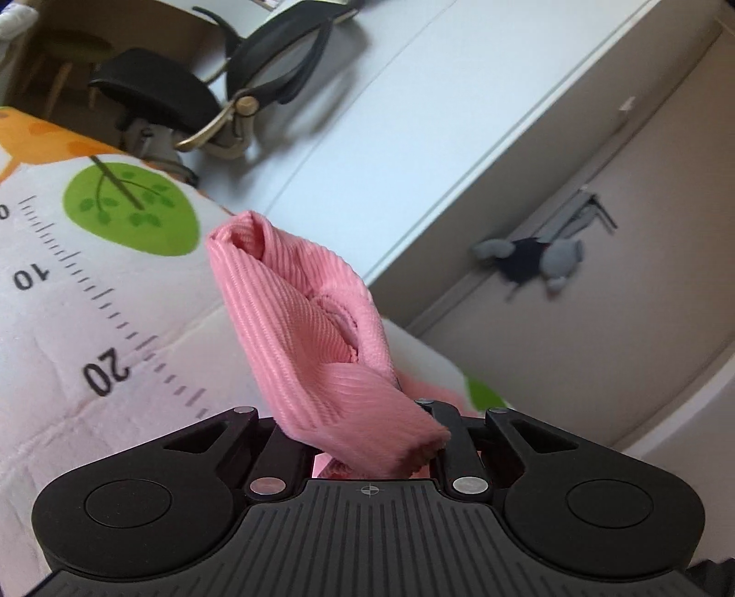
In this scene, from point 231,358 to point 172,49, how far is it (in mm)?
1667

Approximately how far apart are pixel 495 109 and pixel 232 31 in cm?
91.4

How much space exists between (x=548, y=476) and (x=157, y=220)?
0.331 meters

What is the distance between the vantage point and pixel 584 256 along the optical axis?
3.089 feet

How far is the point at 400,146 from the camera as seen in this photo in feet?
2.330

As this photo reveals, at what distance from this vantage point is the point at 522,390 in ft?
3.535

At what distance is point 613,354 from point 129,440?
1.193 metres

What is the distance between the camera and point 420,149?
0.687 meters

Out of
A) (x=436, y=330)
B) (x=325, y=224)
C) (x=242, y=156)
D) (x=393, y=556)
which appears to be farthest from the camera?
(x=436, y=330)

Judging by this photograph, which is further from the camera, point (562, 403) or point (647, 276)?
point (562, 403)

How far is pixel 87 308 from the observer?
0.550 ft

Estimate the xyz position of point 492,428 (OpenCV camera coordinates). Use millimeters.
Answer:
(32, 33, 84)

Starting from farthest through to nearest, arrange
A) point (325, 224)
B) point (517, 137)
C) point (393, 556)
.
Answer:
point (325, 224) > point (517, 137) > point (393, 556)

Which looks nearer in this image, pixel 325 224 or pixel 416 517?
pixel 416 517

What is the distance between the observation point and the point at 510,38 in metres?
0.551

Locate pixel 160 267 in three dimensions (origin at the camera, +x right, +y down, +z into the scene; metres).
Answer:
(-0.166, -0.028, 0.237)

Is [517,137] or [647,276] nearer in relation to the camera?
[517,137]

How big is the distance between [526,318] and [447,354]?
0.314 metres

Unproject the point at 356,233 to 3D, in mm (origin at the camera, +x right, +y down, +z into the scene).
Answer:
(-35, -159, 782)

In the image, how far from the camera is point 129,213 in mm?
248

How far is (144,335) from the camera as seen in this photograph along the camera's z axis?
0.191 metres

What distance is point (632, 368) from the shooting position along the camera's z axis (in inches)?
34.46

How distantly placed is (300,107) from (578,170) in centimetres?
90.5
